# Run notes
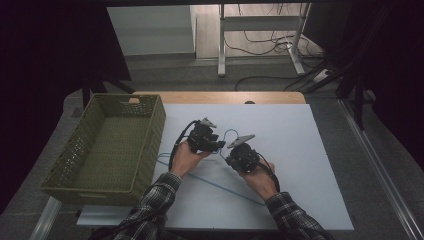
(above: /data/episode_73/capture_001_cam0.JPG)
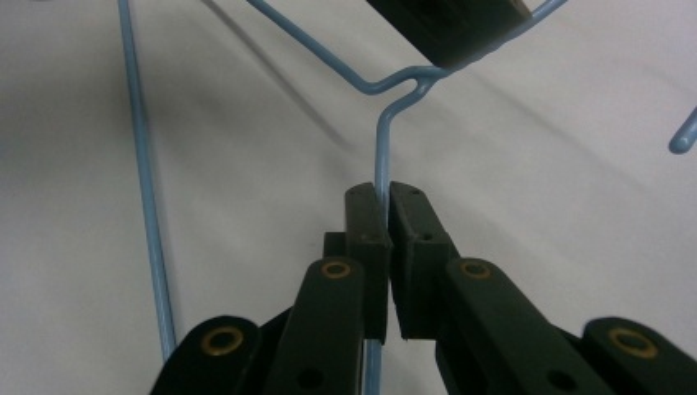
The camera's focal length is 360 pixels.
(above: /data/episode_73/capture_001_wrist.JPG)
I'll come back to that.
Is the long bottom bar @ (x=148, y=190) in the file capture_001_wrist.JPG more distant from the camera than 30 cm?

nope

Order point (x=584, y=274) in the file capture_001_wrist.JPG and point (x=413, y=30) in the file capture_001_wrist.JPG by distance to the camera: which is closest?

point (x=413, y=30) in the file capture_001_wrist.JPG

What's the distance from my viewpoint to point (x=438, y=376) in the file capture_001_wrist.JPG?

12.2 cm

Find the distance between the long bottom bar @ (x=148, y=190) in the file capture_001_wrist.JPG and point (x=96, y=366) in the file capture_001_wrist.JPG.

6.8 cm

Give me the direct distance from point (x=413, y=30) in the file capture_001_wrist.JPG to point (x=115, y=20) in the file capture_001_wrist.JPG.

17.6 cm

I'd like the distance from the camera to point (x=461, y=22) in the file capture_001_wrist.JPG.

8.3 cm

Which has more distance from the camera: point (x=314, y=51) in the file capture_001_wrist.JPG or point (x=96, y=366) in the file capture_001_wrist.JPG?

point (x=314, y=51) in the file capture_001_wrist.JPG

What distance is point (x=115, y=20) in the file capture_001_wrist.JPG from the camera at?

18.6 cm

